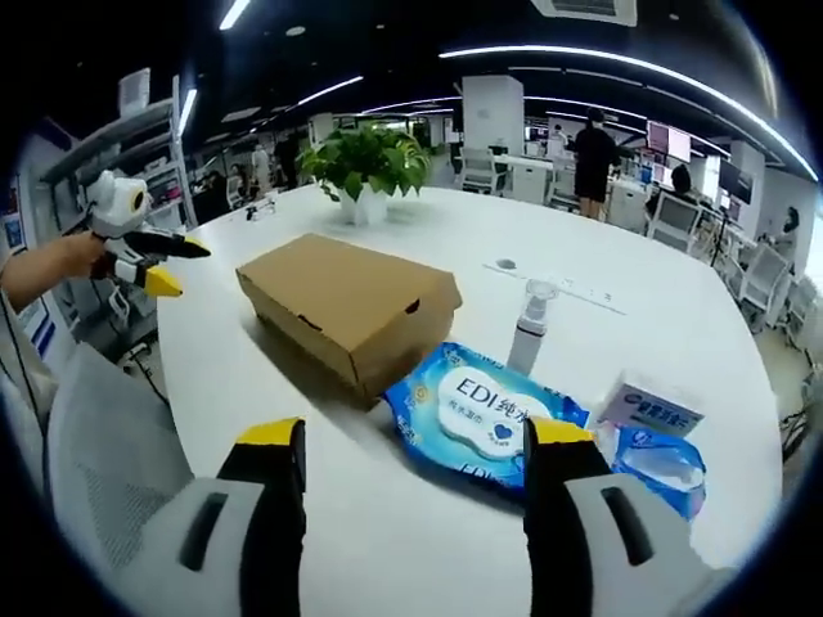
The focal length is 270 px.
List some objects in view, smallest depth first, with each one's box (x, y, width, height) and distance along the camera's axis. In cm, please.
1. blue wet wipes pack: [384, 342, 205, 148]; 21.9 cm
2. clear spray bottle: [507, 279, 51, 98]; 22.7 cm
3. brown cardboard box: [238, 234, 224, 164]; 24.6 cm
4. green potted plant: [300, 127, 130, 98]; 63.3 cm
5. gray mesh chair: [548, 159, 32, 53]; 252.8 cm
6. gray mesh chair: [460, 148, 45, 46]; 304.3 cm

